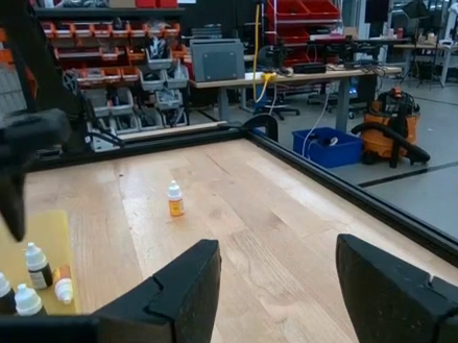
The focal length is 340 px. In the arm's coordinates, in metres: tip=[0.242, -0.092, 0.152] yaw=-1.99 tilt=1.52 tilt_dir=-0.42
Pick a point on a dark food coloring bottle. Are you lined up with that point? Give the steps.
Dark food coloring bottle: at (40, 270)
Where the gripper would land if it went straight down: below the image
Gap right in the image ~ -0.209 m
Gap up in the image ~ 0.167 m
Image right, in the arm's axes = (cos(yaw), sin(yaw)) = (cos(-1.99), sin(-1.99)) = (-0.407, -0.913)
Image up, in the arm's axes = (-sin(yaw), cos(yaw)) = (0.913, -0.407)
Move = gap right * image right + gap up * image up = -0.209 * (-0.407, -0.913) + 0.167 * (0.913, -0.407) = (0.238, 0.123) m
Target = tip + move = (0.242, -0.092) + (0.238, 0.123) = (0.480, 0.031) m
Length of the move = sqrt(0.238**2 + 0.123**2) = 0.268 m
Lined up (within 0.02 m)? 0.268 >= 0.02, so no
